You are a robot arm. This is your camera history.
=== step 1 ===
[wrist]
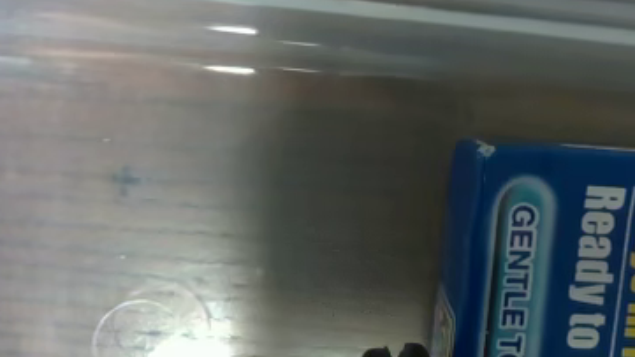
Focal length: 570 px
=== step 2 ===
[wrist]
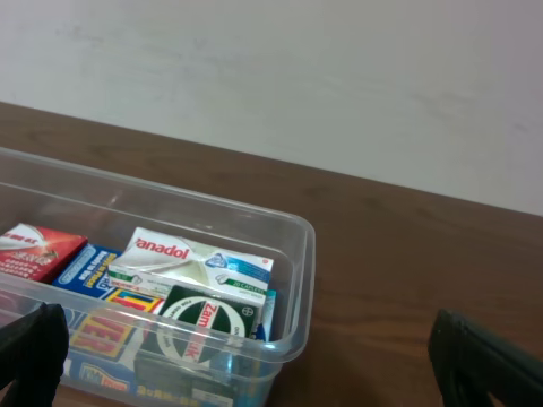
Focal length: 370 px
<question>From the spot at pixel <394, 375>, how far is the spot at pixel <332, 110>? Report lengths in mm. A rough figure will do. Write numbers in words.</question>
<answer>three hundred ninety-five millimetres</answer>
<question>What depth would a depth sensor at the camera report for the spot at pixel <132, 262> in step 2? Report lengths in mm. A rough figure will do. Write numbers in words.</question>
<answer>two hundred eighty-seven millimetres</answer>
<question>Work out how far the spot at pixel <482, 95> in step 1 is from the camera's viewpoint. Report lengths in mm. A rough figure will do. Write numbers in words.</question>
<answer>one hundred seven millimetres</answer>
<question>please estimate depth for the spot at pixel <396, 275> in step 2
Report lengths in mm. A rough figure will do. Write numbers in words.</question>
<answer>four hundred ten millimetres</answer>
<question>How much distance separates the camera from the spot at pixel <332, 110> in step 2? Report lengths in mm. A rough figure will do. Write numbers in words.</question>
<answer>five hundred seventy-four millimetres</answer>
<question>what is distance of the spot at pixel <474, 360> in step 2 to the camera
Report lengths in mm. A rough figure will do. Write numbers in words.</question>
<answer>eighty-one millimetres</answer>
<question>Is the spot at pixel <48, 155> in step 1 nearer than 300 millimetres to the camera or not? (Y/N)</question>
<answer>Y</answer>
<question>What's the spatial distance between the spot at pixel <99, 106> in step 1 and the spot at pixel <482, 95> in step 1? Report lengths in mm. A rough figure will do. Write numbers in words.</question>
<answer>seventy-three millimetres</answer>
